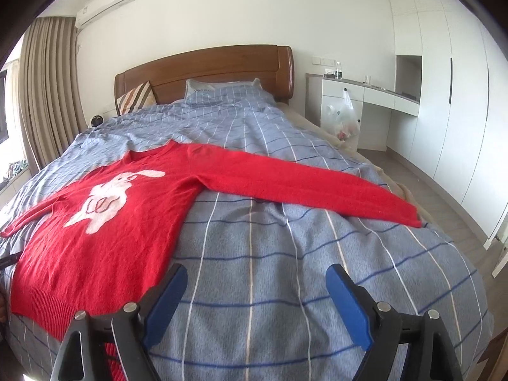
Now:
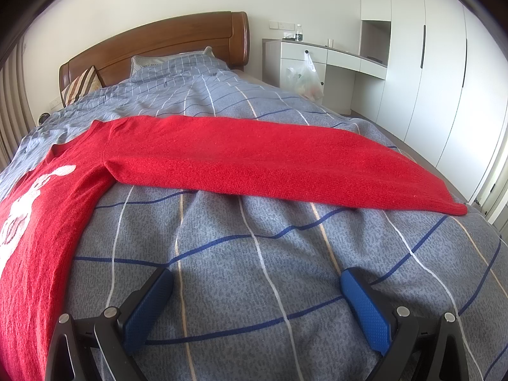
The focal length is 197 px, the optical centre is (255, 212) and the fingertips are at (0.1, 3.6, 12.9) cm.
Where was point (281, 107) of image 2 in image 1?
[312, 154]
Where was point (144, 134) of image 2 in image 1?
[219, 160]
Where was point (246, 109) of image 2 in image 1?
[289, 154]
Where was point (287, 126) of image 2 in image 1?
[314, 169]
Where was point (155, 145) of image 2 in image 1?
[231, 170]
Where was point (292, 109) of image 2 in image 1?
[319, 156]
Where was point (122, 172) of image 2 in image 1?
[212, 184]
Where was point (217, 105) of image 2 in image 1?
[269, 147]
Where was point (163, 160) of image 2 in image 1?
[241, 181]
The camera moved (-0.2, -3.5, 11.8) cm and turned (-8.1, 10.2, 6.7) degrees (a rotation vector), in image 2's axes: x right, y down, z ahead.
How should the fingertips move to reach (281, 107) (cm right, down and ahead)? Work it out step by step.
Match in image 1: (312, 154)
Lens distortion: too large to triangulate
Depth by eye ~ 21.6 cm
Right of the camera ~ 3.2 cm
Down from the camera ~ -12.9 cm
From the fingertips = (right, down, depth) - fingertips = (3.2, -12.9, 21.6) - (0.1, 3.6, 12.9) = (3.1, -16.5, 8.7) cm
Between the fingers? no
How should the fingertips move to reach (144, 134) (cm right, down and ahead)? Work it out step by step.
Match in image 1: (219, 160)
Lens distortion: too large to triangulate
Depth by eye ~ 20.2 cm
Right of the camera ~ -13.8 cm
Down from the camera ~ -9.7 cm
From the fingertips = (right, down, depth) - fingertips = (-13.8, -9.7, 20.2) - (0.1, 3.6, 12.9) = (-13.9, -13.3, 7.3) cm
Between the fingers? no
